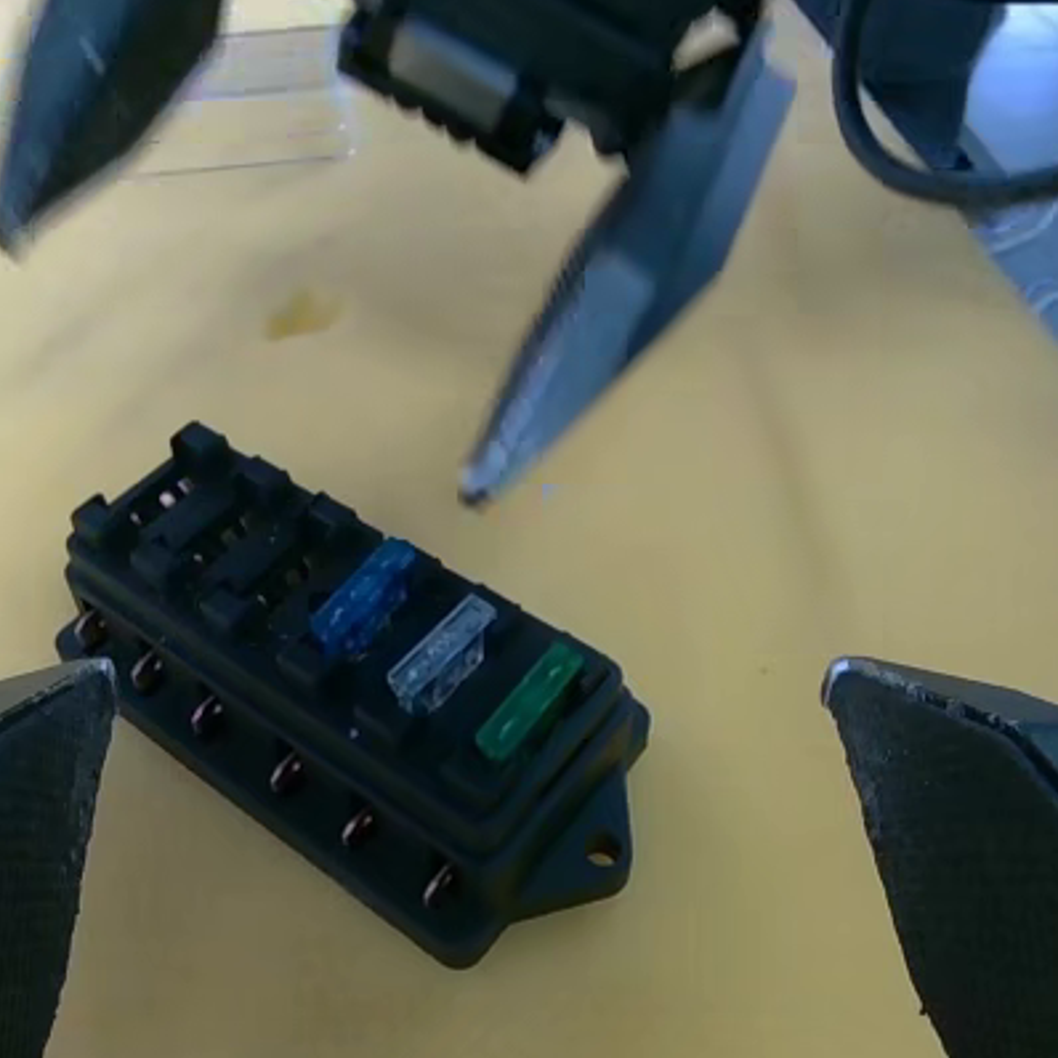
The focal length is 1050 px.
Operator: Whats the length of the small black rectangular fuse box
Tell me briefly.
Robot: 104 mm, roughly.
Operator: For a two-finger grasp, how wide is the small black rectangular fuse box? Tell me briefly.
Robot: I'd say 50 mm.
Operator: Depth estimate for the blue fuse at pixel (352, 618), please. Tell me briefly.
Robot: That's 158 mm.
